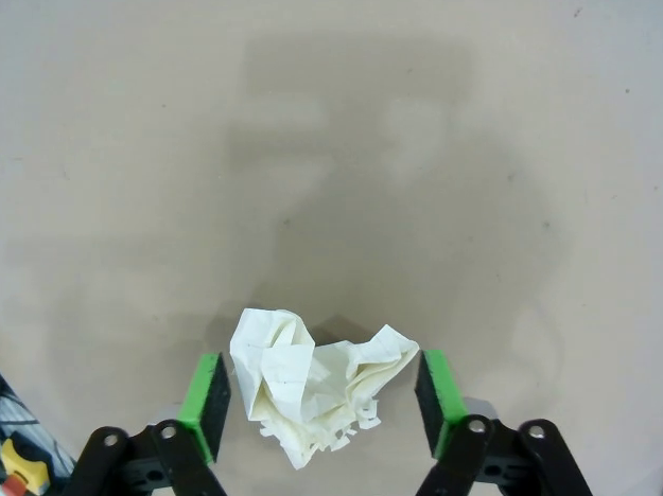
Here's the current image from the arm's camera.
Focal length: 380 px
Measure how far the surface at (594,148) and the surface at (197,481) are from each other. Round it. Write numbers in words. seventeen centimetres
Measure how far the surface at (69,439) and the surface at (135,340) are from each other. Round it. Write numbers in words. twelve centimetres
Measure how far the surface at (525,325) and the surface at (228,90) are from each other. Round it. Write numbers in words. fifteen centimetres
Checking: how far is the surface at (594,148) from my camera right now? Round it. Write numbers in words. twelve centimetres
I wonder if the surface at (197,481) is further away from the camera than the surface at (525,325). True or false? false
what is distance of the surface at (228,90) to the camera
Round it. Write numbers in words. twelve centimetres
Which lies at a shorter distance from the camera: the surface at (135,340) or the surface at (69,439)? the surface at (135,340)
